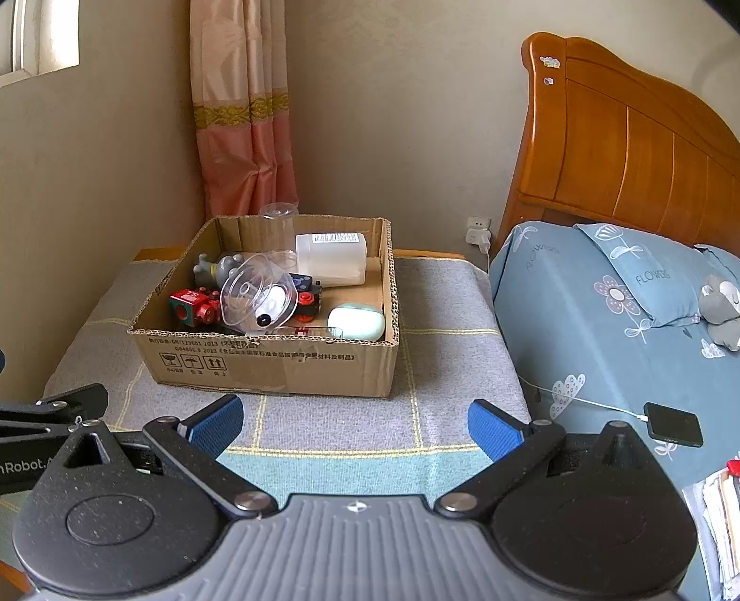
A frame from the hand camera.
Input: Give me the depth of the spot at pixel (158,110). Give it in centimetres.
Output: 56.0 cm
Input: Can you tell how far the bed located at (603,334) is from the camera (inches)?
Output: 23.6 in
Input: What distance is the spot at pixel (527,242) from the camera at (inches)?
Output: 34.9 in
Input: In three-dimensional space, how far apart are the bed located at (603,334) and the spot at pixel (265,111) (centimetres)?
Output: 87.0 cm
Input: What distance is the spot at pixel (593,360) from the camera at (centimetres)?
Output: 56.0 cm
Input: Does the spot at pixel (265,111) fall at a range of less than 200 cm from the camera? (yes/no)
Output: yes
